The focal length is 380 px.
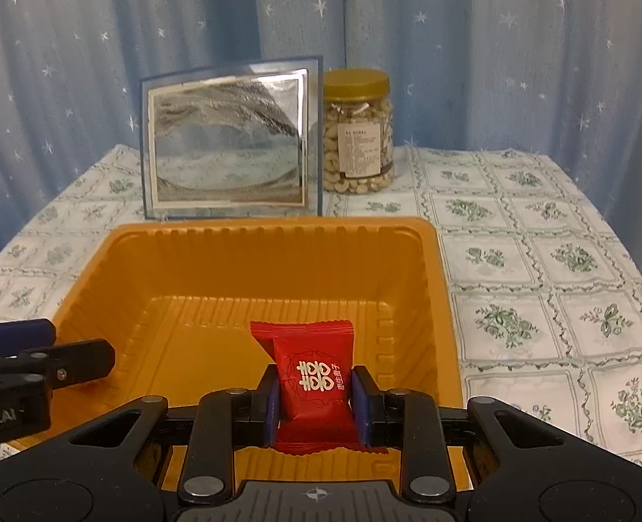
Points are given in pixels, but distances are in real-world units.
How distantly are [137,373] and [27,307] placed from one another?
0.196m

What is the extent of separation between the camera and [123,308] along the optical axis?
0.296m

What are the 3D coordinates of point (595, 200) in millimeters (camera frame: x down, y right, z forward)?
(-135, 574, 652)

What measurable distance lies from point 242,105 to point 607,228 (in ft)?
1.452

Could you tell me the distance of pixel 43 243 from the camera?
43.6 centimetres

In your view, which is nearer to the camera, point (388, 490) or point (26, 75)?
point (388, 490)

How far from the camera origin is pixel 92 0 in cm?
46.4

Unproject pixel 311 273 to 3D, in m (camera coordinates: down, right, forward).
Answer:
(0.010, -0.007, 0.301)

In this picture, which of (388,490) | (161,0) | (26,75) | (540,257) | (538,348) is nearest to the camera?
(388,490)

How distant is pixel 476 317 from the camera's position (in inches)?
11.48

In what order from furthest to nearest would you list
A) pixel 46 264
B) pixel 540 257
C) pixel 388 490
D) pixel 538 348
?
pixel 46 264
pixel 540 257
pixel 538 348
pixel 388 490

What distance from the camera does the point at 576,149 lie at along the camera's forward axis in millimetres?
601

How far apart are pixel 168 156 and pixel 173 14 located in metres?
0.307

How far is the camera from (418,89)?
57.9cm

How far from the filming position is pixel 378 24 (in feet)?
1.576

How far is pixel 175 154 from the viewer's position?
0.404 metres

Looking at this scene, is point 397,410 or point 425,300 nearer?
point 397,410

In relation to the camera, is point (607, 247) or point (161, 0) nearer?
point (607, 247)

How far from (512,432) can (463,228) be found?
1.108 feet

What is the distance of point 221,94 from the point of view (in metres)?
0.374

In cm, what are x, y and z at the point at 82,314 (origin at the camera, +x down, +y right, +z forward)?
(3.8, -18.1, 25.2)

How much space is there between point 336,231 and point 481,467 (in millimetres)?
224

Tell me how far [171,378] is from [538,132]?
61.1 centimetres
